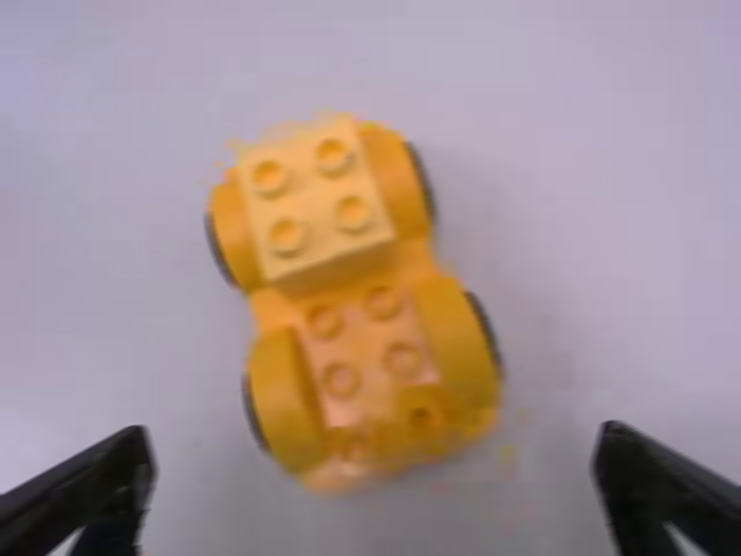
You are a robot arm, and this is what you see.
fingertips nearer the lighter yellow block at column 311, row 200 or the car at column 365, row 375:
the car
